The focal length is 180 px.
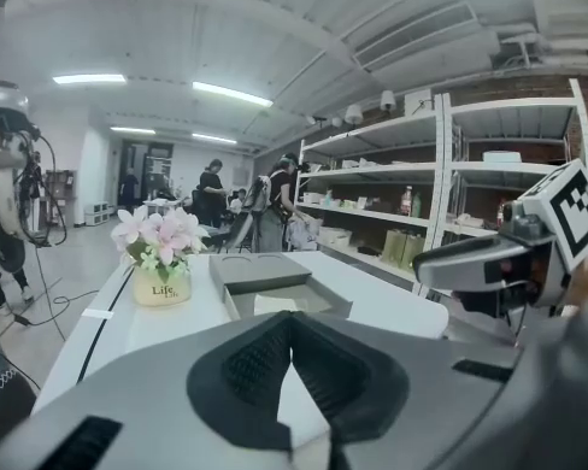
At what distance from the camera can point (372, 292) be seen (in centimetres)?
52.7

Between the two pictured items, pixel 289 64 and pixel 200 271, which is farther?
pixel 289 64

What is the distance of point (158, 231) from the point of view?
0.254 metres

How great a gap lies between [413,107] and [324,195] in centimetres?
142.6

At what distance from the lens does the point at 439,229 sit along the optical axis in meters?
1.115

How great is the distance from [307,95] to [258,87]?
2.830ft

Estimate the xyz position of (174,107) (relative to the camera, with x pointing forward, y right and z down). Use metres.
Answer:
(3.016, -2.632, -2.806)

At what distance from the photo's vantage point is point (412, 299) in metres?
0.492

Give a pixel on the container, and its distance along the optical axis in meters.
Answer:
(311, 297), 0.445 meters

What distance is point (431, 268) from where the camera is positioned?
0.162 meters

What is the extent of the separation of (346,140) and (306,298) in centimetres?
212.1

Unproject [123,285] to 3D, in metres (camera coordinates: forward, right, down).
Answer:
(0.322, -0.396, 0.123)

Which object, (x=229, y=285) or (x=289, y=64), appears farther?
(x=289, y=64)

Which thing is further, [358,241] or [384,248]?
[358,241]

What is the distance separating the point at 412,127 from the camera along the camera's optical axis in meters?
1.353

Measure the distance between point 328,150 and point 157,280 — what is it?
2698 millimetres

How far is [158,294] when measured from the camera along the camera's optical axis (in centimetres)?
29.0

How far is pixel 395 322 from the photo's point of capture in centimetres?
37.1
